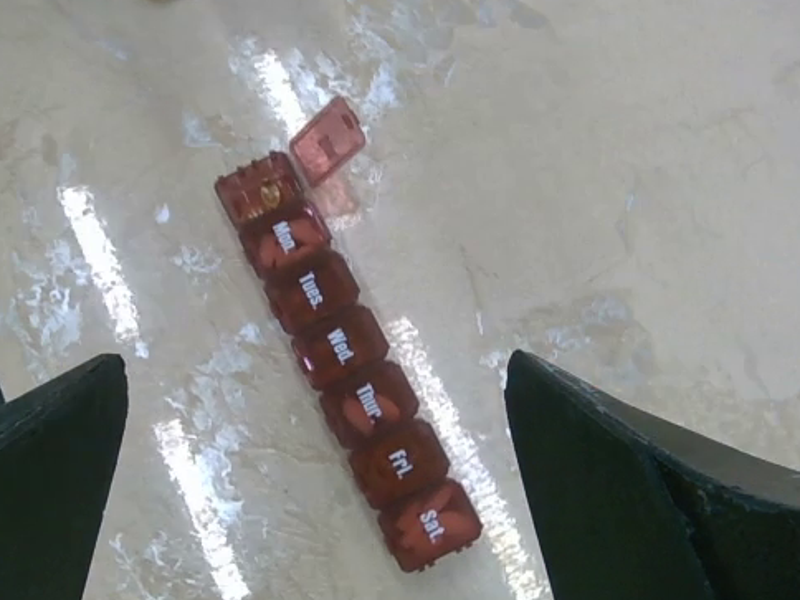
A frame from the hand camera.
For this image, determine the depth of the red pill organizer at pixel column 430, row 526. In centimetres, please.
27.5cm
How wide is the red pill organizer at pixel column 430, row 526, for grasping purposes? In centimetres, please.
2.7cm
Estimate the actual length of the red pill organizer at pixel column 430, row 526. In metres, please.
0.039m
